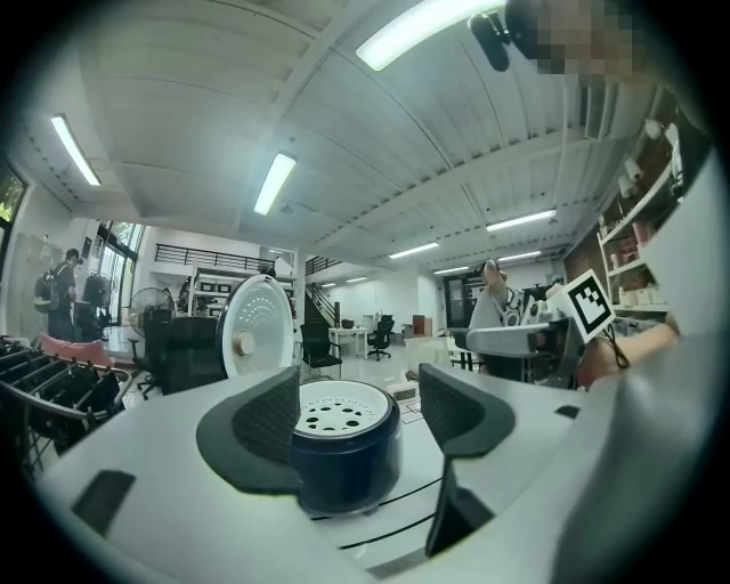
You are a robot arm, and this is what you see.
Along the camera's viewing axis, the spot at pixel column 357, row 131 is 1.3 m out.
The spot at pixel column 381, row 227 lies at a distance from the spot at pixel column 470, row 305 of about 3.5 m.
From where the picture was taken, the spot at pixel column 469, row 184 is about 2.0 m away.
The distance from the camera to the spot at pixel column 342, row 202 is 2.6 m.
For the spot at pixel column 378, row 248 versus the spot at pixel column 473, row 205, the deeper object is the spot at pixel column 378, row 248.
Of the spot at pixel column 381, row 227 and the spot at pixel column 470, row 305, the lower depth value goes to the spot at pixel column 381, row 227.
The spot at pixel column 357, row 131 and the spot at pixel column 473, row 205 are 2.2 m apart.
